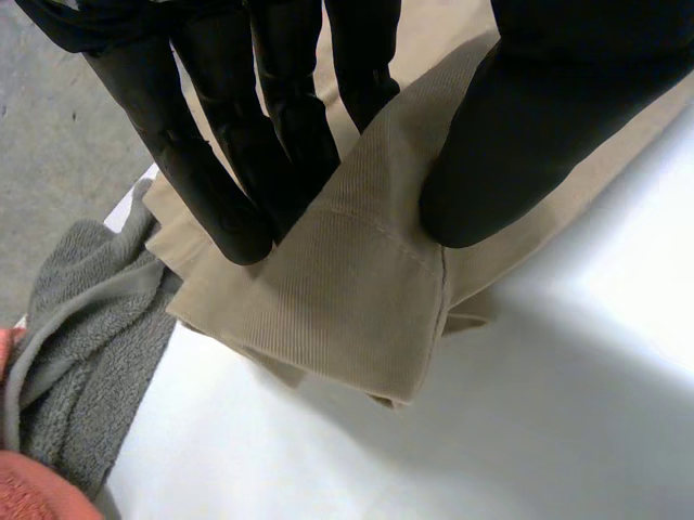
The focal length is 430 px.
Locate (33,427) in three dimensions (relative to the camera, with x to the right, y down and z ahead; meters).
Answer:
(-0.197, 0.103, 0.264)

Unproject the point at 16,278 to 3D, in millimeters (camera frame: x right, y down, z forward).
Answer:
(-441, 20, 561)

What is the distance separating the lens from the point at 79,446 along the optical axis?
26.1 centimetres

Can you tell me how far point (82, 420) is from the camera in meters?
0.267

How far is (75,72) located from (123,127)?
0.257 feet

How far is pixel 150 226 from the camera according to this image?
0.397 m

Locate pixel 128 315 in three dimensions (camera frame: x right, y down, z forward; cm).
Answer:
(-15.1, 3.6, 29.1)

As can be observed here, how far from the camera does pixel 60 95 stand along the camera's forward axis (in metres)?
0.511

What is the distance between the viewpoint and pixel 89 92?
1.726 ft

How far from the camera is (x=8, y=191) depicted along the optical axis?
519 mm

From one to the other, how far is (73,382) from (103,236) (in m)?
0.182

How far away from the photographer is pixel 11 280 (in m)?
0.558

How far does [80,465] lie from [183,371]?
0.275 ft

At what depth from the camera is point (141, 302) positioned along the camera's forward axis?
0.298m

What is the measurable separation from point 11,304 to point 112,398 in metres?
0.426

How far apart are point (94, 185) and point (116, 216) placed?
1.97 inches

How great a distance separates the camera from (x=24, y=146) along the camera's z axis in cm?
51.2

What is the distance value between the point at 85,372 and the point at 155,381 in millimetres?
50
